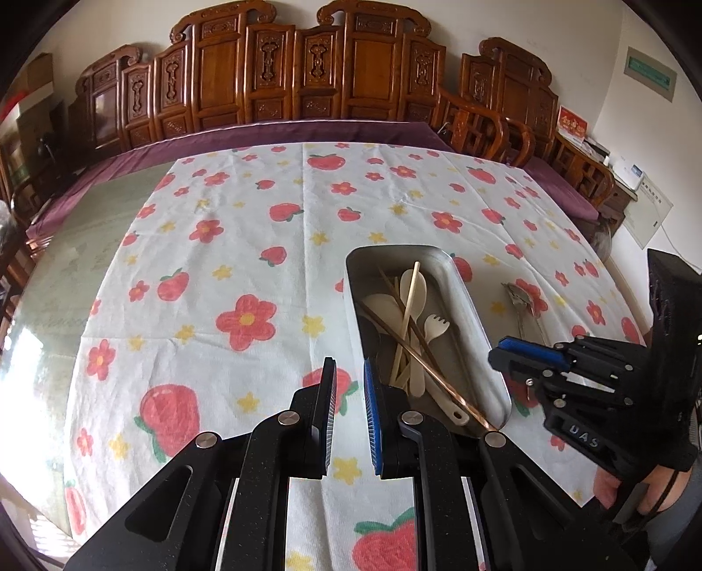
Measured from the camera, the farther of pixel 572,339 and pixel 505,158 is pixel 505,158.
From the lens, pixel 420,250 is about 296 mm away.
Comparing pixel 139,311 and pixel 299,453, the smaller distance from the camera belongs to pixel 299,453.
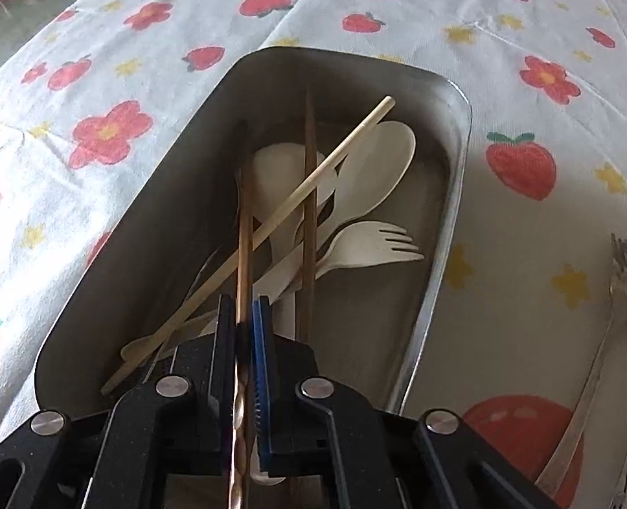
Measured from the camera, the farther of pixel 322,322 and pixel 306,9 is pixel 306,9.
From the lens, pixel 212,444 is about 71 mm away.
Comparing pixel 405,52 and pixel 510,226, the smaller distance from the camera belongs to pixel 510,226.
